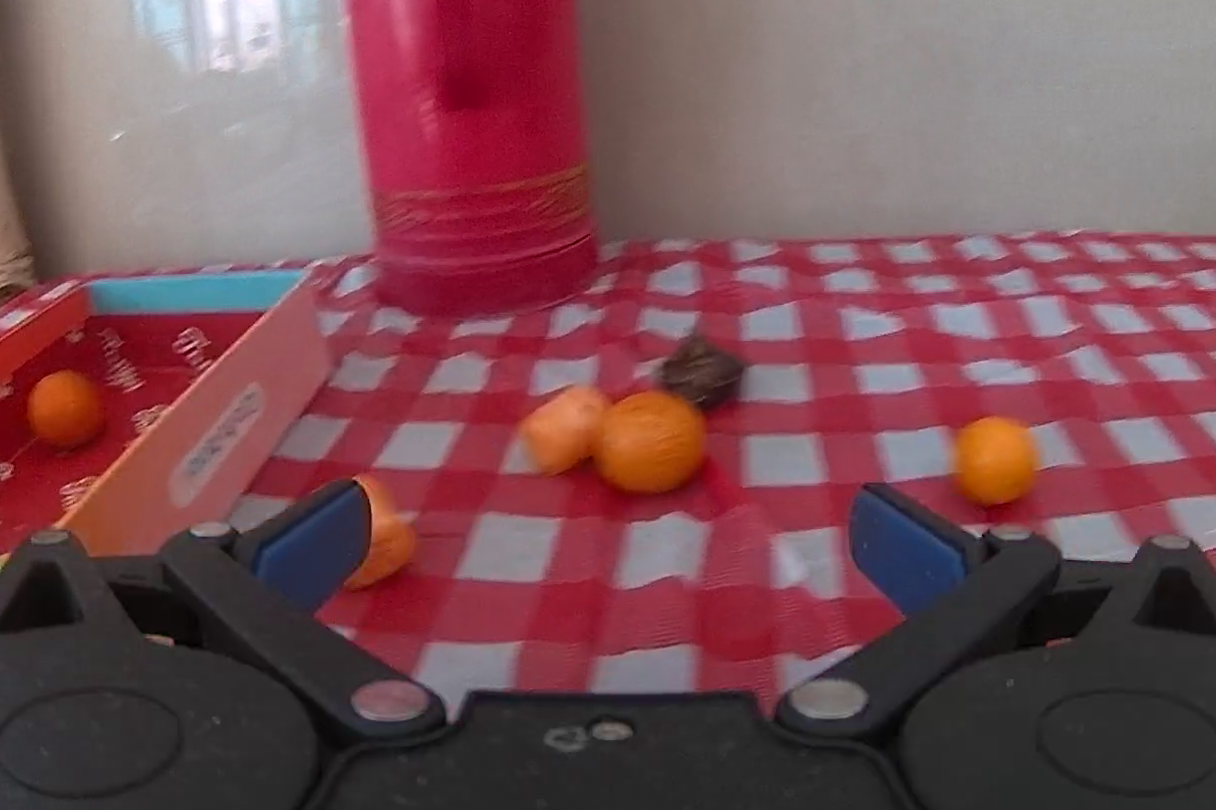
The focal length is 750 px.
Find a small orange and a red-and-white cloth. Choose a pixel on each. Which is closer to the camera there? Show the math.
Small orange: at (650, 438), depth ≈ 25.7 cm
Red-and-white cloth: at (1198, 390), depth ≈ 28.8 cm
Compare the depths: 25.7 < 28.8
Closer: small orange
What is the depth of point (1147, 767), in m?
0.039
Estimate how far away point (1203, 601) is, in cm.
6.3
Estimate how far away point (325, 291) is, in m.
0.482
